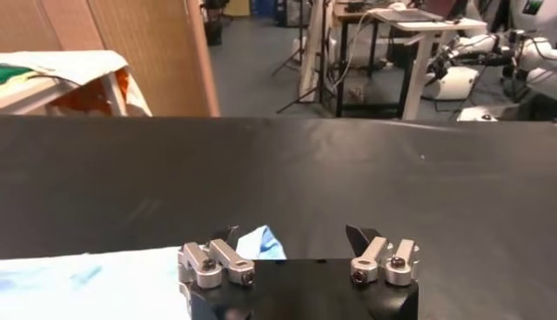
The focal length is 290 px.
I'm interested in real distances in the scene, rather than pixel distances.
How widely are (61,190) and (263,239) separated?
287 millimetres

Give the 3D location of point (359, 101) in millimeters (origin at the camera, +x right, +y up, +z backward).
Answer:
(725, 583, -2623)

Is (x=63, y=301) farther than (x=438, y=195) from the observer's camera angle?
No

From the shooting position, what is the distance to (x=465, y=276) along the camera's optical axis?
248mm

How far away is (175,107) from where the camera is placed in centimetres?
195.1

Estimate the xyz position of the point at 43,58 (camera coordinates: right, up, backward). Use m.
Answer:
(-0.800, 0.360, -0.961)

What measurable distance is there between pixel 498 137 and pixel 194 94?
183.7 cm

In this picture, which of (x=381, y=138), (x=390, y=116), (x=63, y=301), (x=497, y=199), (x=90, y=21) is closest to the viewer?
(x=63, y=301)

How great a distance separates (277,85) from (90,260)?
2.946m

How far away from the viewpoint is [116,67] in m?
1.102

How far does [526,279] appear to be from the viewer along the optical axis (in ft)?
0.798

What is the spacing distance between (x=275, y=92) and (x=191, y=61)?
118.1 centimetres

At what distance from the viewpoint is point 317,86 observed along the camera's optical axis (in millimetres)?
2437

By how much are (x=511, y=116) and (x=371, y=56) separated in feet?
6.275

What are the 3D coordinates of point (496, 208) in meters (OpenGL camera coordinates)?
(0.238, -0.048, -0.313)

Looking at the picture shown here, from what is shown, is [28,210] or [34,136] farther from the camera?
[34,136]

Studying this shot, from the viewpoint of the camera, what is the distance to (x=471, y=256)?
0.265 m

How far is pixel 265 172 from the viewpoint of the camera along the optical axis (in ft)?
1.265

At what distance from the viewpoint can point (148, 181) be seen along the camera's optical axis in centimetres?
38.1

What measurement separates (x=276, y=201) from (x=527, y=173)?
32.2cm

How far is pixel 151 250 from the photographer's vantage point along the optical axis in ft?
0.914

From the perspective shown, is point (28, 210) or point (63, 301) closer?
point (63, 301)

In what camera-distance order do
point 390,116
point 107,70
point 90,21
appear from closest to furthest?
point 107,70 → point 90,21 → point 390,116
